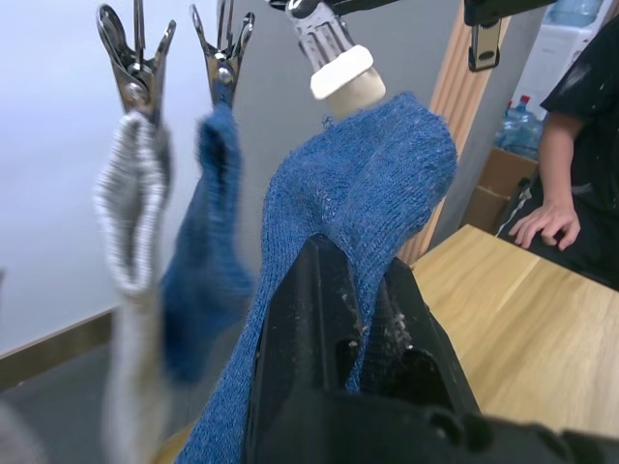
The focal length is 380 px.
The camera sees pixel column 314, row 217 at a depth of 97 mm.
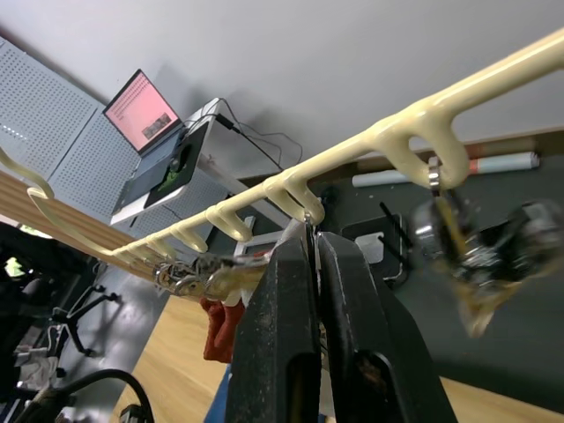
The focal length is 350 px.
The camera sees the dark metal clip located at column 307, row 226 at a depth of 95 mm.
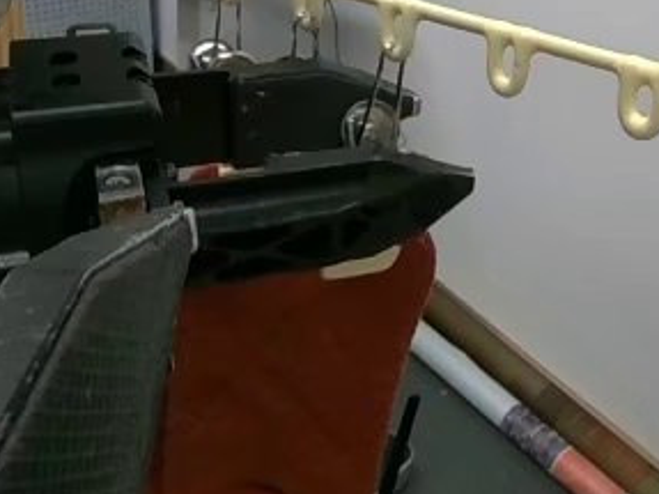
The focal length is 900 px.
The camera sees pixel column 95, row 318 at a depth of 79 mm.
